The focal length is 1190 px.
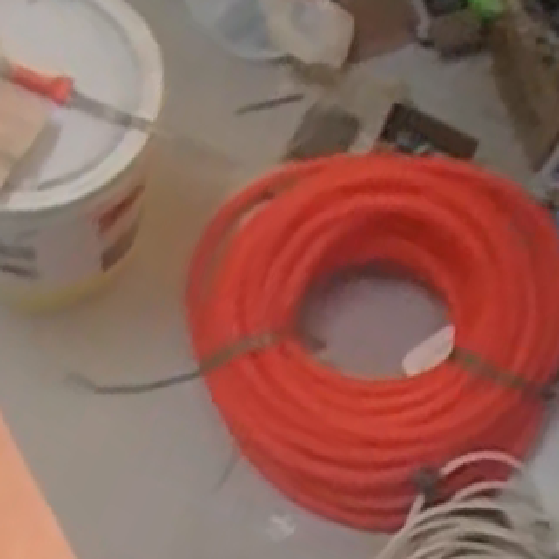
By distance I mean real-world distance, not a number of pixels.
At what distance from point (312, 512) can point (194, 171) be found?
0.448 m

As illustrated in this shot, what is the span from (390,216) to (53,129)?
0.455m

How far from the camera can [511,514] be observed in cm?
142.1

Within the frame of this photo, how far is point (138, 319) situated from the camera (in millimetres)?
1535

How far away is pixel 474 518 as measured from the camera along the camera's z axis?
55.61 inches

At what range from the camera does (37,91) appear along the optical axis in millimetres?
1242

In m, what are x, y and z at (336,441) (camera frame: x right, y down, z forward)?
(0.069, 0.198, 1.463)

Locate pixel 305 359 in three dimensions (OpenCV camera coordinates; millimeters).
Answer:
(32, 100, 1488)

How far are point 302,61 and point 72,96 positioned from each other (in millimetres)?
487

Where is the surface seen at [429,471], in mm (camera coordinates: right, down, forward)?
(178, 229, 1438)

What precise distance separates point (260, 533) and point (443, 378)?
304mm

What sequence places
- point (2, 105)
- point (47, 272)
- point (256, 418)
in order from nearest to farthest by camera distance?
point (2, 105) < point (47, 272) < point (256, 418)

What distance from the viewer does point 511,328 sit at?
151.7cm

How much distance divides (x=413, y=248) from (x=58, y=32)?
0.513 meters

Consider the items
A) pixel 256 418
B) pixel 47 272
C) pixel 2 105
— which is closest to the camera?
pixel 2 105

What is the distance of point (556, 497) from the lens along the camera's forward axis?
147.1cm

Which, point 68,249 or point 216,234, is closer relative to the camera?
point 68,249

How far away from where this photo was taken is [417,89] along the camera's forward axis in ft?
5.412

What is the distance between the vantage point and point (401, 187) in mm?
1474

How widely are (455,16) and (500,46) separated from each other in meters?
0.081

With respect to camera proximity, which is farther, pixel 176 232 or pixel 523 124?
pixel 523 124

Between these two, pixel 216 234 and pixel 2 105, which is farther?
pixel 216 234

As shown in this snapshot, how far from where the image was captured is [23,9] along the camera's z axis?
127.1cm
